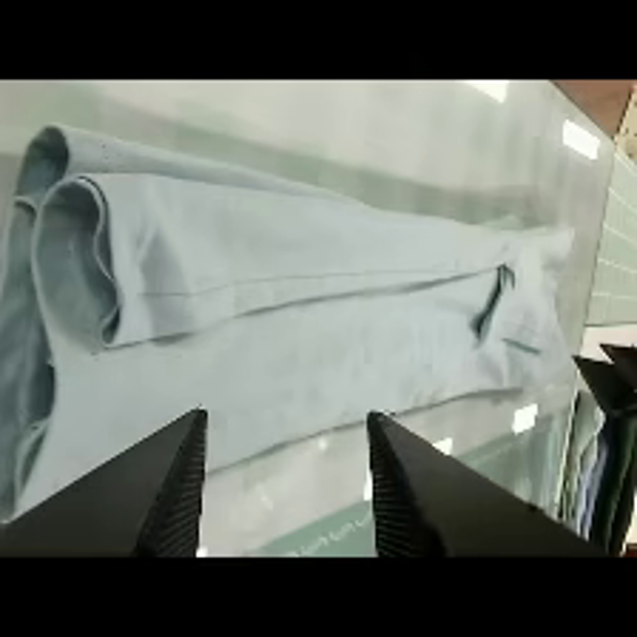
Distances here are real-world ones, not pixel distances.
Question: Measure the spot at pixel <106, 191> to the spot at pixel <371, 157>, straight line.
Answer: 7.9 in

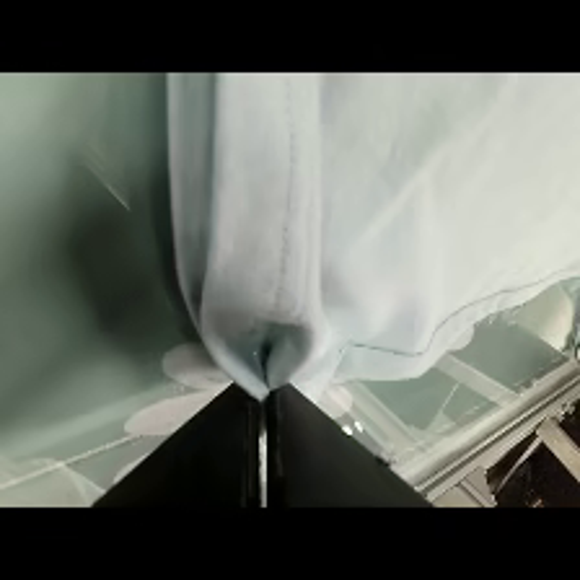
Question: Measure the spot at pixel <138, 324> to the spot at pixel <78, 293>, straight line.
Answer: 0.7 in

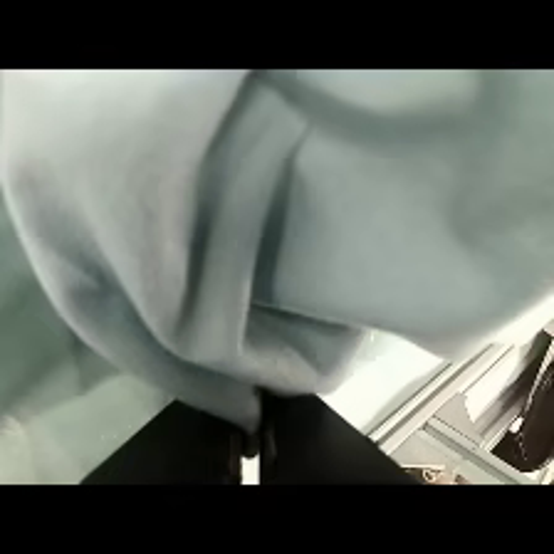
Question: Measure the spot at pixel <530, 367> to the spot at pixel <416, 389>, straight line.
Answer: 9.0 in

